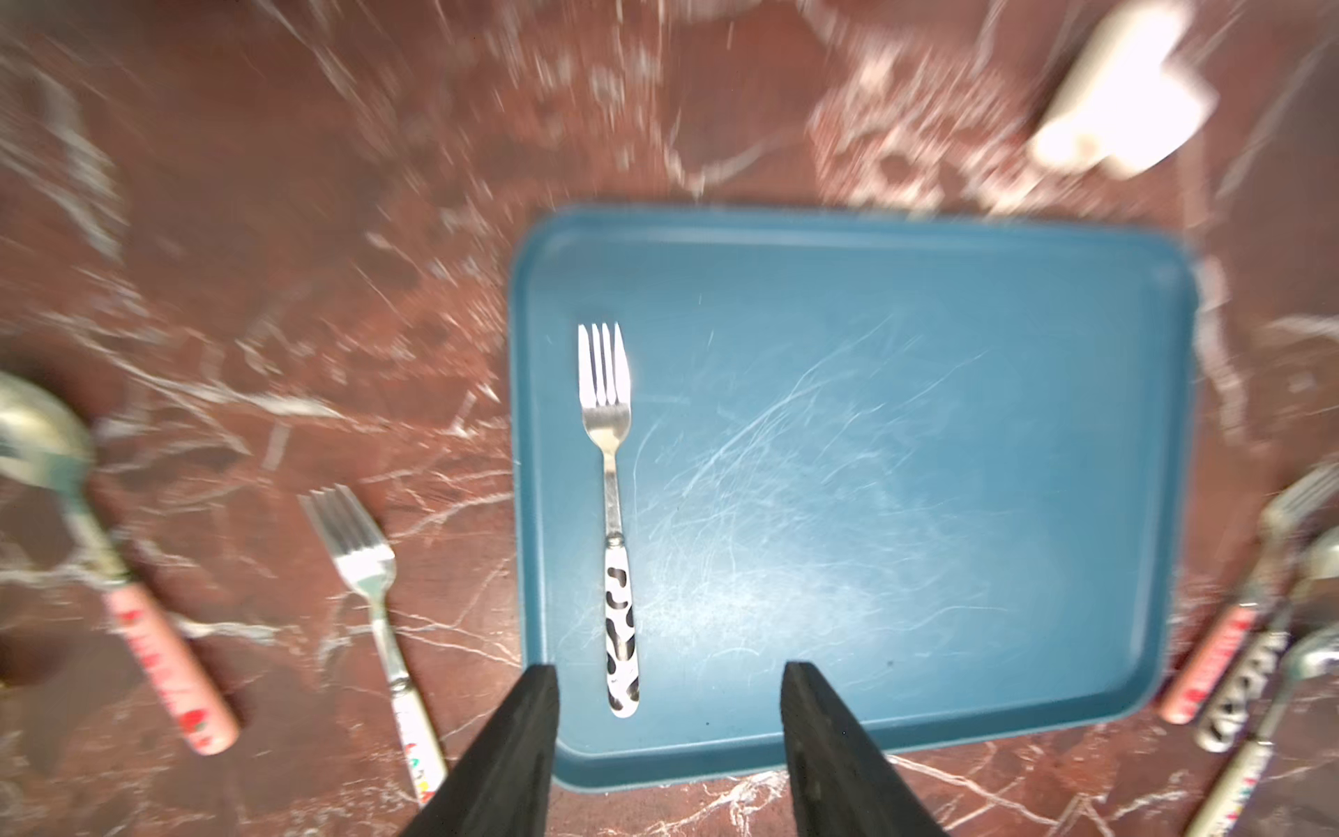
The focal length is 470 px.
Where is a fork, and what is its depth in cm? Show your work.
Location: (602, 358)
Opposite edges: (602, 323), (614, 714)
Size in pixels = √((614 − 602)² + (714 − 323)²) = 391 px
True size ≈ 18.0 cm
Distance = focal length × true size / size in pixels = 470 × 18.0 / 391 = 21.6 cm
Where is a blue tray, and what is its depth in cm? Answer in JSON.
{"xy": [904, 451], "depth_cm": 25.4}
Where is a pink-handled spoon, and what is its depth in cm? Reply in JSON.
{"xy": [206, 719], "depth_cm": 21.0}
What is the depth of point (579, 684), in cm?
24.2
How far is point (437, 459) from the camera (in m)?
0.226
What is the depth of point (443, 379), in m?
0.223
